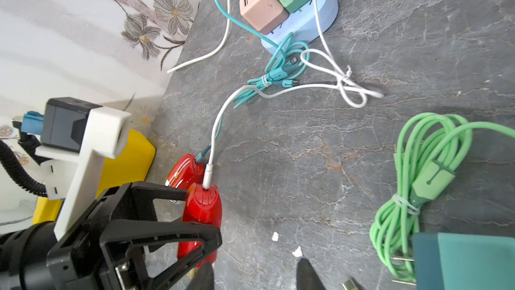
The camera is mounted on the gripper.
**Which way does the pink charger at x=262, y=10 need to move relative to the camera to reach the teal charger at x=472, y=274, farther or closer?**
closer

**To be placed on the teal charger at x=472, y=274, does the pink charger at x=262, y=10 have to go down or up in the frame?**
down

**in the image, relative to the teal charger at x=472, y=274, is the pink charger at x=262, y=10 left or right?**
left

